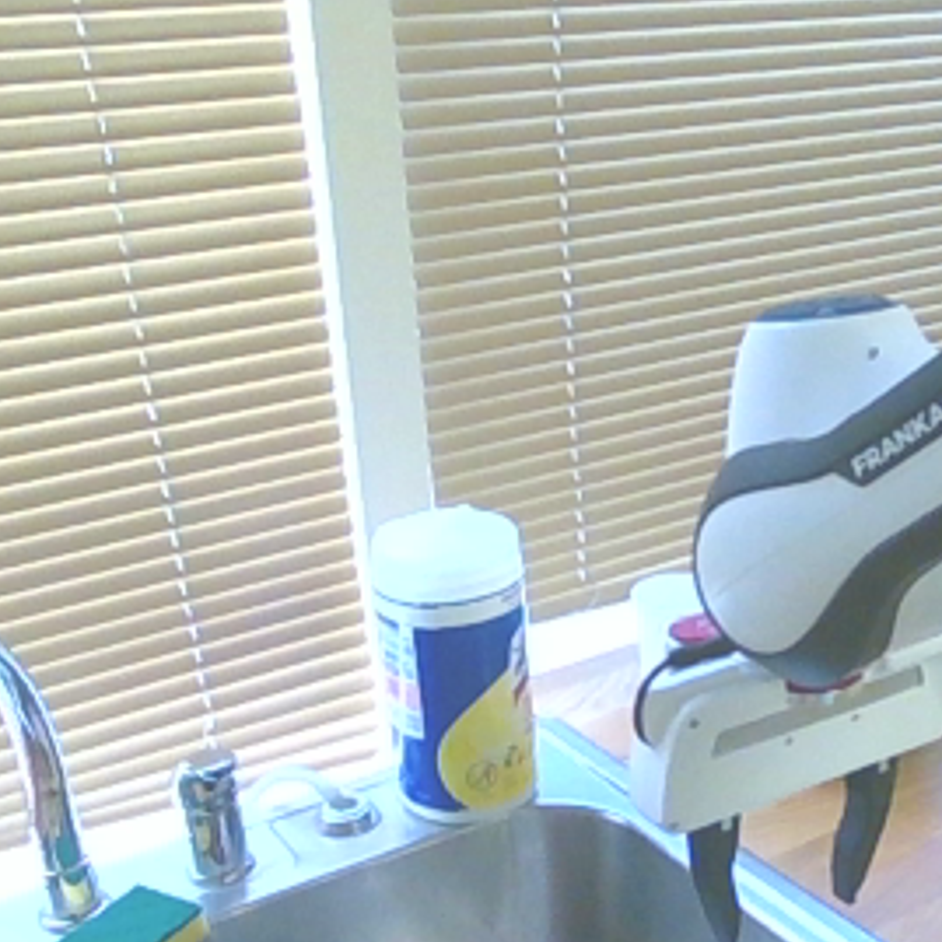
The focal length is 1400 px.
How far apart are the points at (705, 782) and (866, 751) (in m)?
0.11
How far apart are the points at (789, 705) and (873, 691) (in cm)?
5.7
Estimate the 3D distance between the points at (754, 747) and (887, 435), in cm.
25.2
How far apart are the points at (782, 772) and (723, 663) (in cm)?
7.2
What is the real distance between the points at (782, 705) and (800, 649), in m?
0.17
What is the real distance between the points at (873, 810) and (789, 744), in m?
0.10
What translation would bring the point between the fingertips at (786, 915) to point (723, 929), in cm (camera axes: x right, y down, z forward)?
-4.0, 0.1, -3.1
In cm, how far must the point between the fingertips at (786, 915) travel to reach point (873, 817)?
7.5
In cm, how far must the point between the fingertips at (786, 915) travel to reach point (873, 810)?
7.8
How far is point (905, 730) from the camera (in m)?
0.76
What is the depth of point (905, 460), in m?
0.49
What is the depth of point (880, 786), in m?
0.78
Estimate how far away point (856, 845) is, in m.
0.79
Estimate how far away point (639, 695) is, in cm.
67.8
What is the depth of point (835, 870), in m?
0.81
